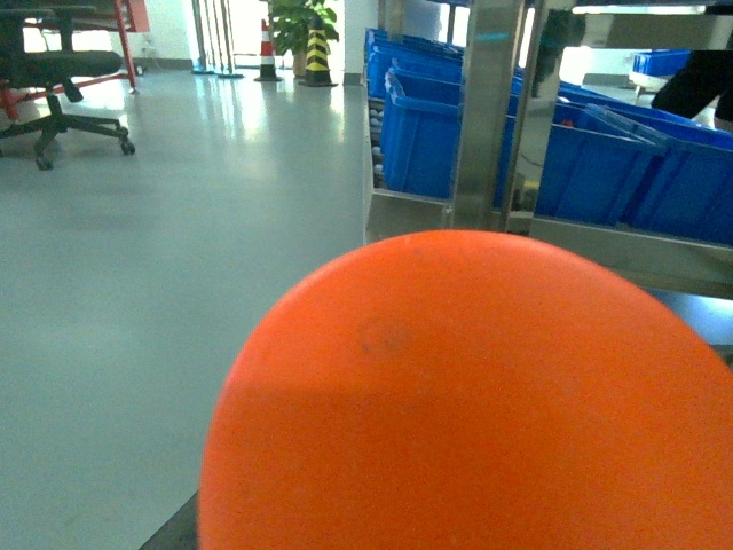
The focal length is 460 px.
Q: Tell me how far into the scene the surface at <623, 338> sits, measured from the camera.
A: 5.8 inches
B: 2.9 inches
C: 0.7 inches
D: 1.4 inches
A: B: 2.9 inches
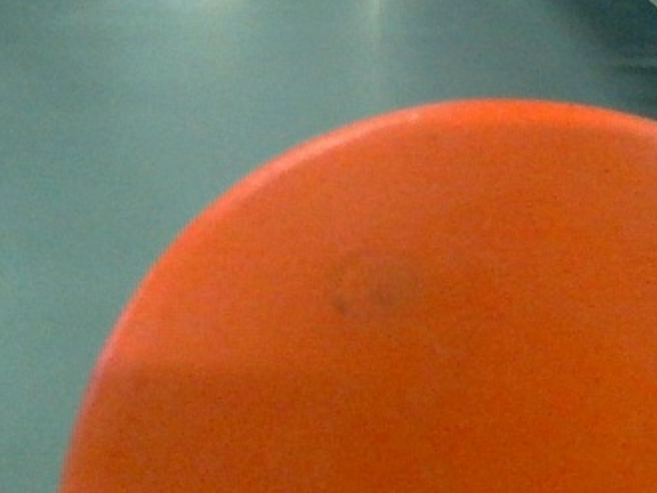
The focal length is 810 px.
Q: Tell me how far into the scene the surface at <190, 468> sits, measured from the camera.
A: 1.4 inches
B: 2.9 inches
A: B: 2.9 inches
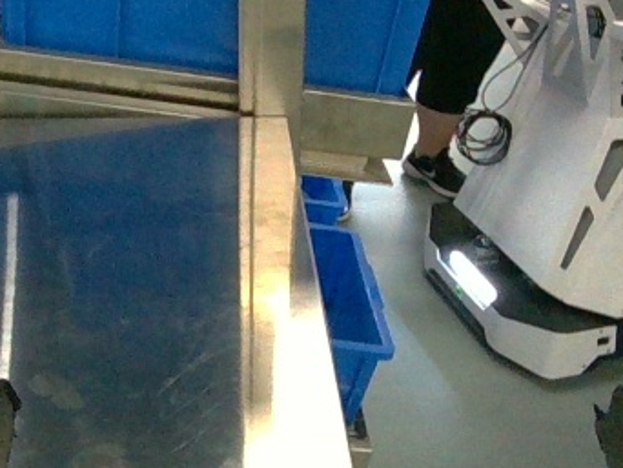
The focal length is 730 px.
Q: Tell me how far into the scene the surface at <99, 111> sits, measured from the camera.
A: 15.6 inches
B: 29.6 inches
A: B: 29.6 inches
